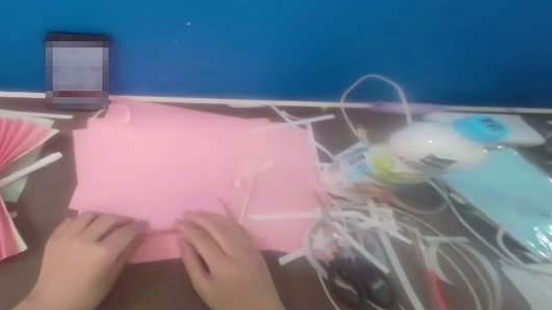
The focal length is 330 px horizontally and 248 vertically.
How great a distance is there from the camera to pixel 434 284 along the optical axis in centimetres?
50.6

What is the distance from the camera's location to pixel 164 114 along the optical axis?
46.8cm

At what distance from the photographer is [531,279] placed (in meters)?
0.563

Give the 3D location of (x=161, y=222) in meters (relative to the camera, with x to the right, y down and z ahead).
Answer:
(-0.121, 0.102, 0.384)

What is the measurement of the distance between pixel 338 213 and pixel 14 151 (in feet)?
1.313

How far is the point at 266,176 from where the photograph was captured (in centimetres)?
48.1

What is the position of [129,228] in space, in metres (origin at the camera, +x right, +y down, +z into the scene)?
(-0.136, 0.100, 0.328)

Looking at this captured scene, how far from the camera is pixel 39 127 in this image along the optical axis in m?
0.353

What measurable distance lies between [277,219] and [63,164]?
26.9 cm

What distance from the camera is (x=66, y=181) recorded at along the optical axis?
14.34 inches

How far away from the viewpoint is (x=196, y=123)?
0.482 m

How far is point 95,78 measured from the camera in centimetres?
37.3

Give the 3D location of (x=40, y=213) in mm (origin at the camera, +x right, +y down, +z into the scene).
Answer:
(-245, 98, 329)

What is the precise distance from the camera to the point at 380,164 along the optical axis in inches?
17.43
